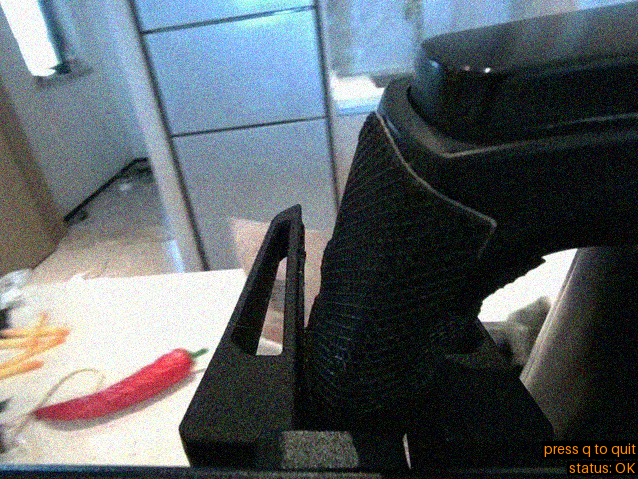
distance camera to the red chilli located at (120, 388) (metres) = 0.42
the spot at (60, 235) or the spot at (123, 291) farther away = spot at (60, 235)
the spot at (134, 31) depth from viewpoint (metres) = 1.58
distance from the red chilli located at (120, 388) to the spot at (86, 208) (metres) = 3.22
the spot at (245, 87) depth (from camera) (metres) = 1.65
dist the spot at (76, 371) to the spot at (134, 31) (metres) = 1.49
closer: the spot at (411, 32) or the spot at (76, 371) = spot at (76, 371)
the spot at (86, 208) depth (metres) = 3.21
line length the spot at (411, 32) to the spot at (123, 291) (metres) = 1.95
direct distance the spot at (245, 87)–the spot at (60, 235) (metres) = 1.92
